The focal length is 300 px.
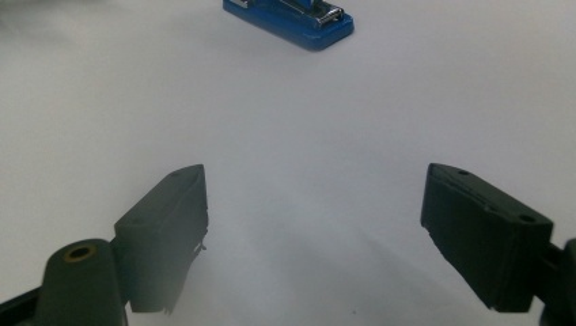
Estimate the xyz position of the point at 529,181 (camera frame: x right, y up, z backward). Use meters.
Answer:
(0.116, -0.009, -0.141)

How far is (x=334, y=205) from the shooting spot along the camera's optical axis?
0.140 meters

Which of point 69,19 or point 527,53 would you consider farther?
point 69,19

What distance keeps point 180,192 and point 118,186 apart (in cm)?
10.2

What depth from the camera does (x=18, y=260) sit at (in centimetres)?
13.5

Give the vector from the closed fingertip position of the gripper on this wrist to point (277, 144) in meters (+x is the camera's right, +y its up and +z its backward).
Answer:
(-0.014, 0.017, -0.056)

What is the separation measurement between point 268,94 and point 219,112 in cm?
3.4

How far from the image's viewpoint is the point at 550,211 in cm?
13.0

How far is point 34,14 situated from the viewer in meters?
0.311

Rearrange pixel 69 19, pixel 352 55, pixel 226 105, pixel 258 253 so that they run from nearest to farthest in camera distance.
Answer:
pixel 258 253 → pixel 226 105 → pixel 352 55 → pixel 69 19

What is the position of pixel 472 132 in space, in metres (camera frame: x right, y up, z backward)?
(0.103, 0.017, -0.163)

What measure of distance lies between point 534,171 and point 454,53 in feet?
0.351

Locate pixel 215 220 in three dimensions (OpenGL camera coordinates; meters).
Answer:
(-0.034, -0.028, -0.140)

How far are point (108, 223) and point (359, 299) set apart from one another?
4.78 inches

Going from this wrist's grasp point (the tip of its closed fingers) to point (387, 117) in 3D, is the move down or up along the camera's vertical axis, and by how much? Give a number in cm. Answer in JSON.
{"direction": "up", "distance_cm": 3.3}

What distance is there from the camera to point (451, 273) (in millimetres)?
117

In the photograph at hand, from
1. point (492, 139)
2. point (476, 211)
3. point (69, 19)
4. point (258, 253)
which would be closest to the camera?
point (476, 211)

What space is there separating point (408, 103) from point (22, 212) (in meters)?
0.223

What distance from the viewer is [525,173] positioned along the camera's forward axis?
14.4 centimetres

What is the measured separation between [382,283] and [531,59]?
194mm

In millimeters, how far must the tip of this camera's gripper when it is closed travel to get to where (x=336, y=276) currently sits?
42

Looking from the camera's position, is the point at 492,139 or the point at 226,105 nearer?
the point at 492,139

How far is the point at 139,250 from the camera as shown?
62 mm

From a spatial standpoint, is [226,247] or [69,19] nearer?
[226,247]

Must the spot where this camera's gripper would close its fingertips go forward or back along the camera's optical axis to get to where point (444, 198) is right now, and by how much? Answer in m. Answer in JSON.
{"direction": "back", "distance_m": 0.029}

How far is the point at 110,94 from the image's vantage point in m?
0.211

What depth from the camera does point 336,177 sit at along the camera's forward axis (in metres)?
0.151
